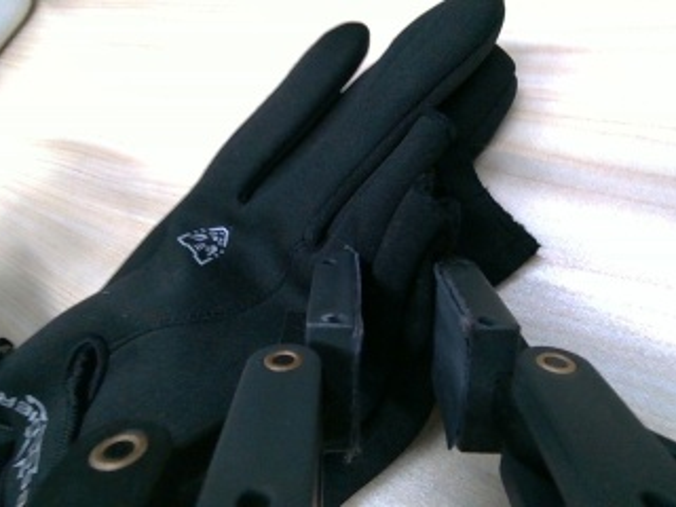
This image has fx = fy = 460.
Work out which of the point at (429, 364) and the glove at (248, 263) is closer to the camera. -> the point at (429, 364)
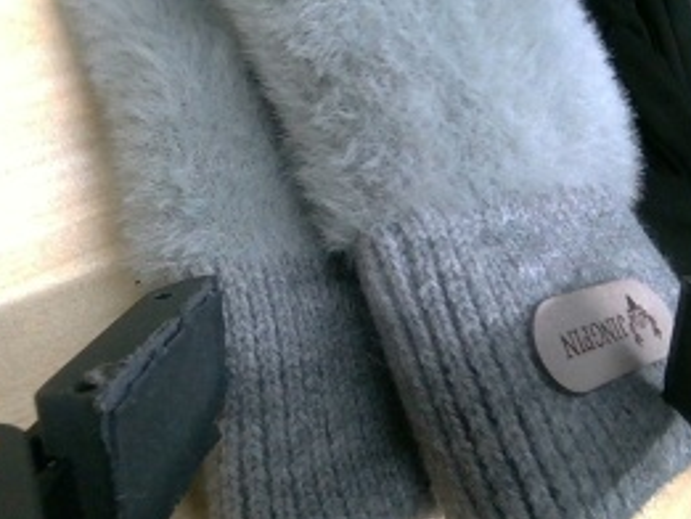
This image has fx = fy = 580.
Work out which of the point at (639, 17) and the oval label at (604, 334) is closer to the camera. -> the oval label at (604, 334)
